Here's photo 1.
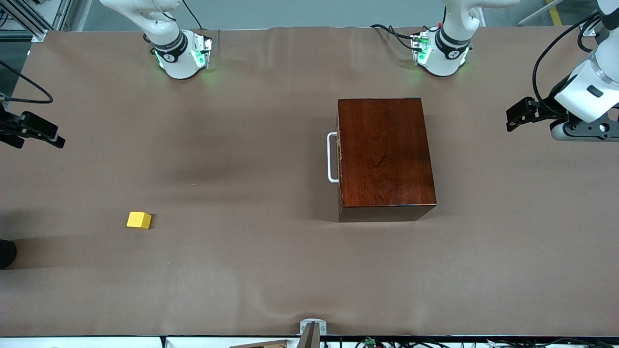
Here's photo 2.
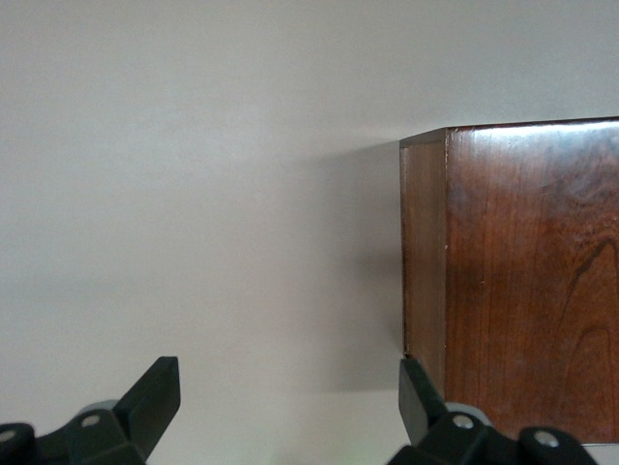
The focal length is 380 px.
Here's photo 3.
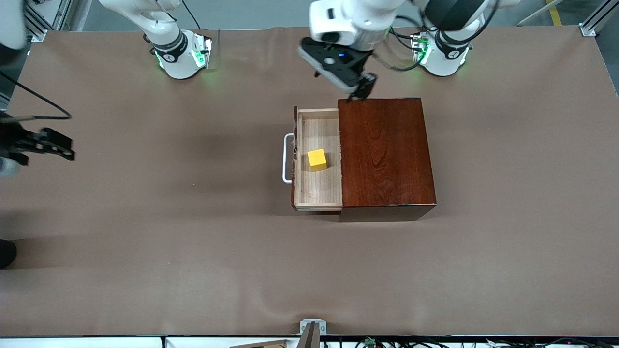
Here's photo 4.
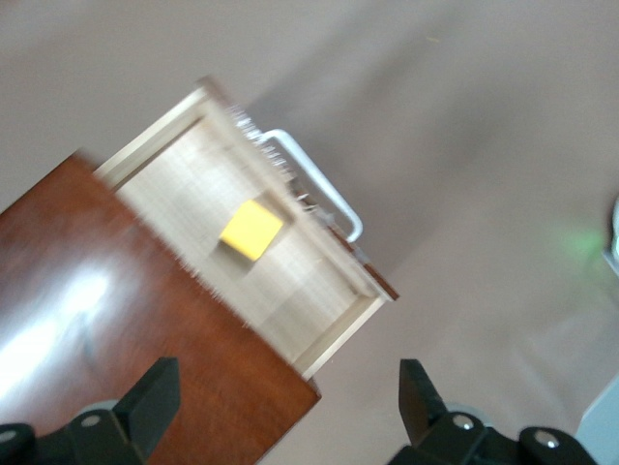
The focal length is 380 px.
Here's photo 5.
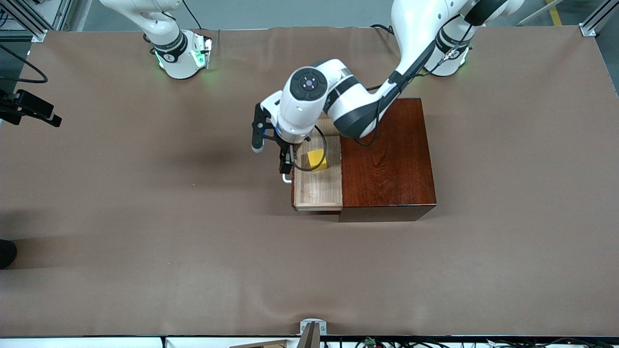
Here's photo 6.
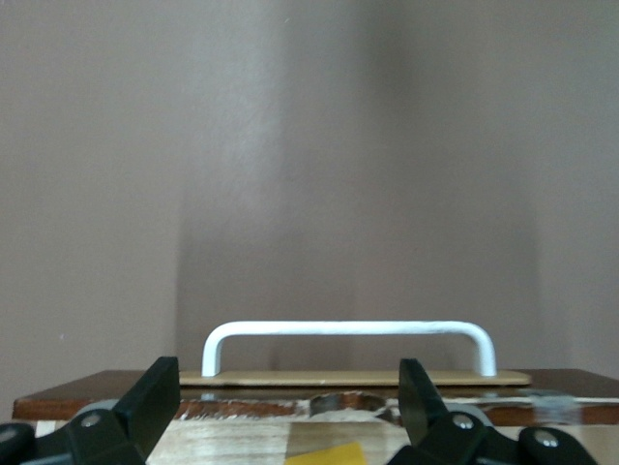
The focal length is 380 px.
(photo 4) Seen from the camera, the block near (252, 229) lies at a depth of 0.414 m.
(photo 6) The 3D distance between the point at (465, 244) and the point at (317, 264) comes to 0.146 m.
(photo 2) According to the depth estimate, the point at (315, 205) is 0.572 m from the camera.
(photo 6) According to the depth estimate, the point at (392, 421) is 0.185 m from the camera.
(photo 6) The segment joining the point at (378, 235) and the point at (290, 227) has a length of 0.086 m.
